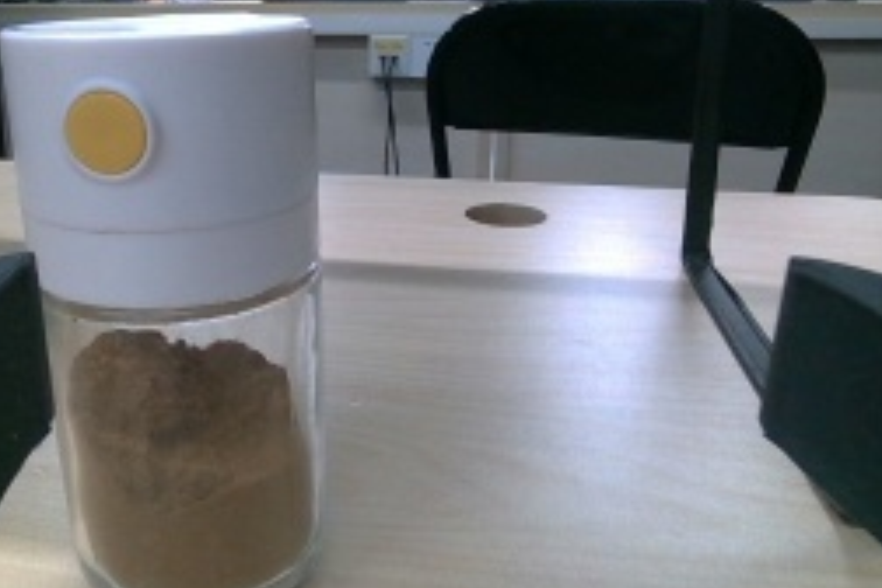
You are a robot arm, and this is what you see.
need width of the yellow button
Roughly 0.014 m
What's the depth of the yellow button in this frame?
Roughly 0.125 m
